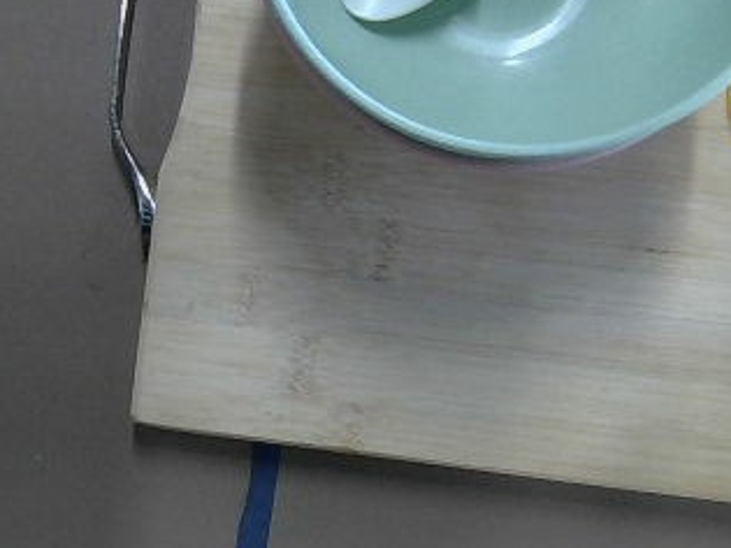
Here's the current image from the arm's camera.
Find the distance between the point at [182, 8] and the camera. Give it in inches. About 13.5 in.
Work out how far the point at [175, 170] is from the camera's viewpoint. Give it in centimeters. About 33.1 cm.
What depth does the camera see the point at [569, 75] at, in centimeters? I'd estimate 31.0 cm.
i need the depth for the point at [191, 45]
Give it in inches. Approximately 13.4 in.
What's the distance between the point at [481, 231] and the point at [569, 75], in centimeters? The distance is about 5.4 cm.
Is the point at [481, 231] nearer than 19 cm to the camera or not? no
